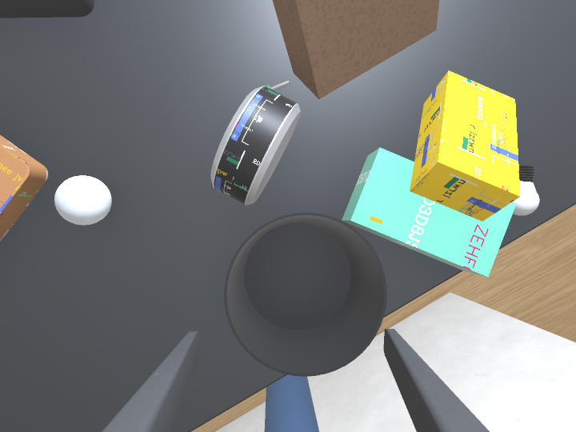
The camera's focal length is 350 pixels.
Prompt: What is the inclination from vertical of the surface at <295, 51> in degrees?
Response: 0

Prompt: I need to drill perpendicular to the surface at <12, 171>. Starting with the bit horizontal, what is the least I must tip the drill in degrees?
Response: 90

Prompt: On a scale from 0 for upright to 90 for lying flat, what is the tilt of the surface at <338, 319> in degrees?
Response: 7

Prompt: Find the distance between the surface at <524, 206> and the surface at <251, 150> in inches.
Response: 9.3

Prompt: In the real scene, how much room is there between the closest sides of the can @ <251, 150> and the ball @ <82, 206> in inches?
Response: 3.5

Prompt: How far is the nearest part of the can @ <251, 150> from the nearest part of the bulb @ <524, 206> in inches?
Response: 7.6

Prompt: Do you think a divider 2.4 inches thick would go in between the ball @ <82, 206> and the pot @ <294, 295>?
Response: yes

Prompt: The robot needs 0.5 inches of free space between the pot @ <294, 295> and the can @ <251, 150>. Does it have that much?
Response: yes

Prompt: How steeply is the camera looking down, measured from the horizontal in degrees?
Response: 87

